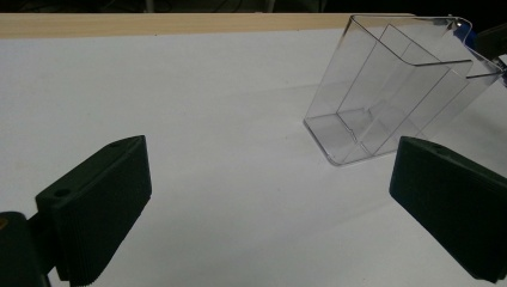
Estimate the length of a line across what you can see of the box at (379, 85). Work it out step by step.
True size ≈ 16.4 cm
Endpoints: (315, 138), (462, 18)
Size in pixels = √((462 − 315)² + (138 − 18)²) = 190 px
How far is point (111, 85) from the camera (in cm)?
23.7
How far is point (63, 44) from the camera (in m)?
0.26
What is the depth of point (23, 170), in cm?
17.1
